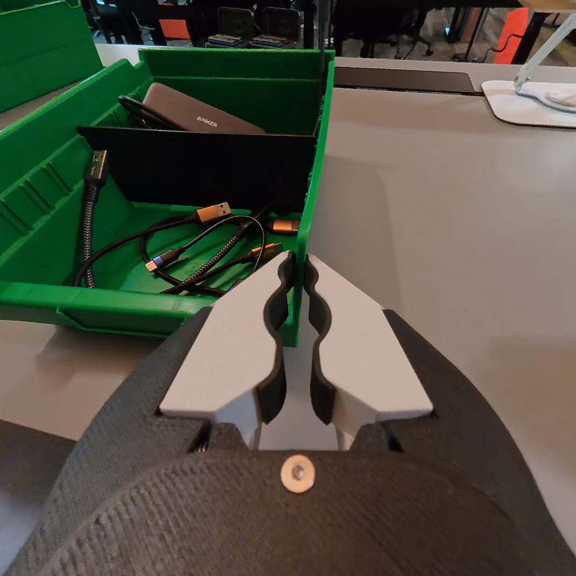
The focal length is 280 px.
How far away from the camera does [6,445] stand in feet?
0.58

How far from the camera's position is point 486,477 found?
52 mm

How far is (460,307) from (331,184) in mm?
188

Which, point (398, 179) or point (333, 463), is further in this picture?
point (398, 179)

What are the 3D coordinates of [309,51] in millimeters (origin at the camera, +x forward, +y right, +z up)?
(279, 23, 241)

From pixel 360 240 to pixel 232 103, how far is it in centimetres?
22.6

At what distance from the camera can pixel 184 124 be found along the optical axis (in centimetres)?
27.6

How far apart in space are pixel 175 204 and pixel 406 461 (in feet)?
0.97

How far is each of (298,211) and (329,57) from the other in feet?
0.52

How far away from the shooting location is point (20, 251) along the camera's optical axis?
204 millimetres

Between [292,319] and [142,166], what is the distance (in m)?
0.21

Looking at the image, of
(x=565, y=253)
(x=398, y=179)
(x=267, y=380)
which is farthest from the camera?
(x=398, y=179)

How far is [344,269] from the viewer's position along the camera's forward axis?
0.24 metres

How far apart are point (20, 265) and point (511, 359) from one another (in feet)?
1.11

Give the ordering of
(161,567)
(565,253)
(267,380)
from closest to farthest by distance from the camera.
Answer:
(161,567) → (267,380) → (565,253)

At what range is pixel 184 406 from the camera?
0.07 m

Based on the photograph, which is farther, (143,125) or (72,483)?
(143,125)

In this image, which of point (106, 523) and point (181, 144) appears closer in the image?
point (106, 523)

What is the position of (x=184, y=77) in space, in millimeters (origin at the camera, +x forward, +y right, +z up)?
(318, -114, 237)

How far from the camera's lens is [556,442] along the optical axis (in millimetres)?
155

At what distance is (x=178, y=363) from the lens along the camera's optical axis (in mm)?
78

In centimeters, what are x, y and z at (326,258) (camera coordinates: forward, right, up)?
(25.0, 3.5, 2.7)

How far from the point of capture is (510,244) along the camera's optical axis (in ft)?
0.81
